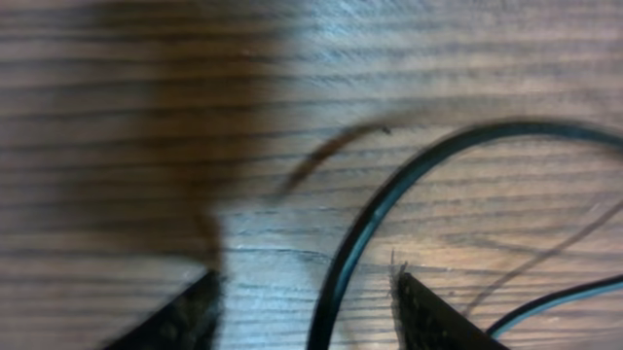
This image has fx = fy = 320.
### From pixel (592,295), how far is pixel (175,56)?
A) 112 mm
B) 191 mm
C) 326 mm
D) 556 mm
B)

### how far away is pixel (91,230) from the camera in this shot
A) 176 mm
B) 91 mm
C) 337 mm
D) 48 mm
B)

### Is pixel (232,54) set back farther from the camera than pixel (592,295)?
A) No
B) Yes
A)

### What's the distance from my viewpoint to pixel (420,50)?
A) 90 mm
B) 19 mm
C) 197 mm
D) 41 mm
A)

